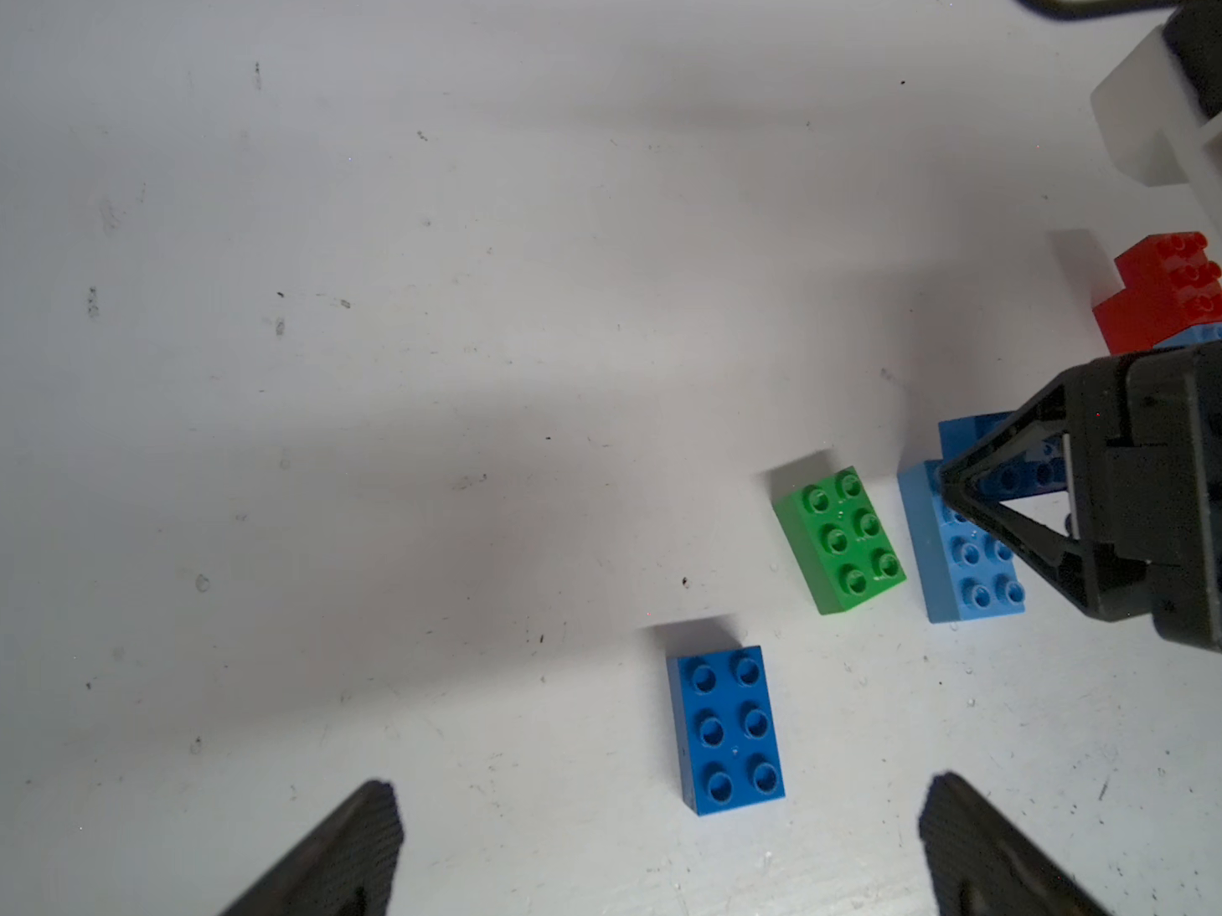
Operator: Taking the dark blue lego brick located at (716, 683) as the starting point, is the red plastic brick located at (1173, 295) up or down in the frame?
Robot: up
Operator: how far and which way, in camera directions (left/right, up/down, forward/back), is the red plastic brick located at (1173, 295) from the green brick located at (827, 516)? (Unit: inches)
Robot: right: 7.3, up: 3.9, forward: 2.0
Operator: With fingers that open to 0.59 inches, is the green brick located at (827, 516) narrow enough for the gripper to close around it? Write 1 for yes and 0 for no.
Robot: 0
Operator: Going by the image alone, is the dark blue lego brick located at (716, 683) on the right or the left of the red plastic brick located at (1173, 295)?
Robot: left
